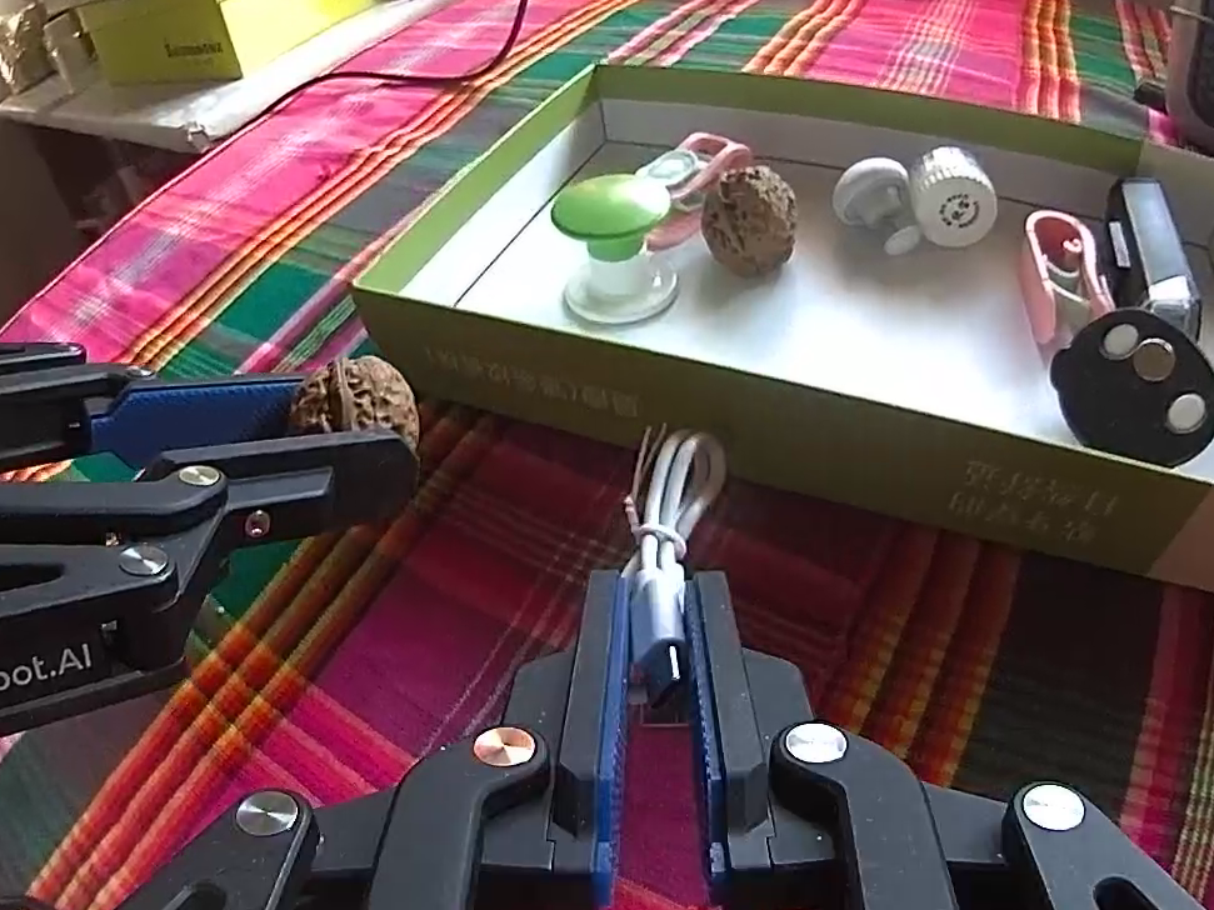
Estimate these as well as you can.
Seen through the back of a slide of this image, which side holds the box at 863,400, left or right? Left.
Scanning the picture left to right like English text, which would you reach first, the walnut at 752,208 or the pink clip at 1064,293? The walnut.
Right or left: which direction should I push the pink clip to widen its gap from the photo's centre line? Right.
